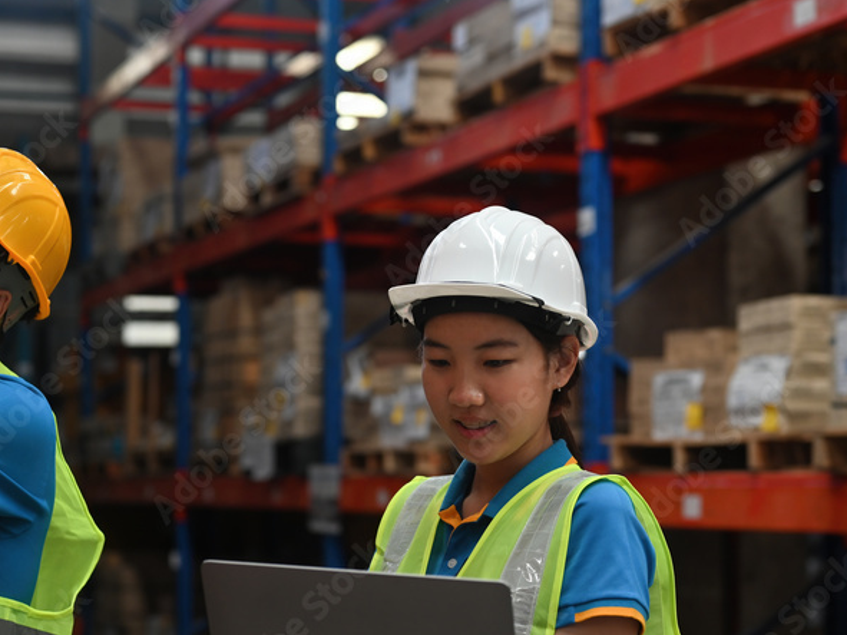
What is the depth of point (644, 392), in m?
6.11
